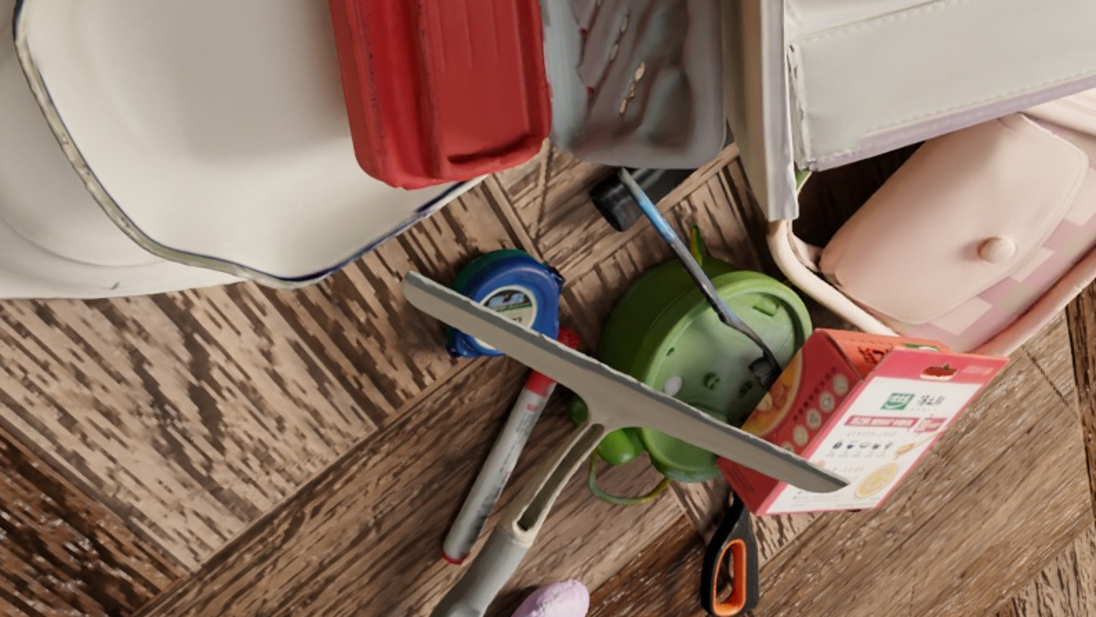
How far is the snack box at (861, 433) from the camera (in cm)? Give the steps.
Edges: (718, 462), (1005, 358)
True span ≈ 16.8 cm
Span in pixels = sqrt((1005 - 718)^2 + (462 - 358)^2) = 305 px
Focal length ≈ 1270 px
Distance from the camera = focal length * true span / span in pixels = 1270 * 16.8 / 305 = 70.0 cm
